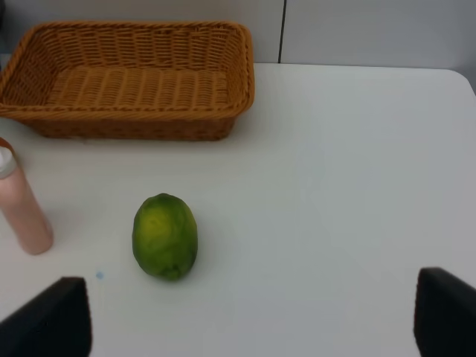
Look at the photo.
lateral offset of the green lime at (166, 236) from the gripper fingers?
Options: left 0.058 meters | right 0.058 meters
left 0.058 meters
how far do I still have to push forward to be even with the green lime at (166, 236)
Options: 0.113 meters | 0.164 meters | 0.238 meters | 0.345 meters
0.238 meters
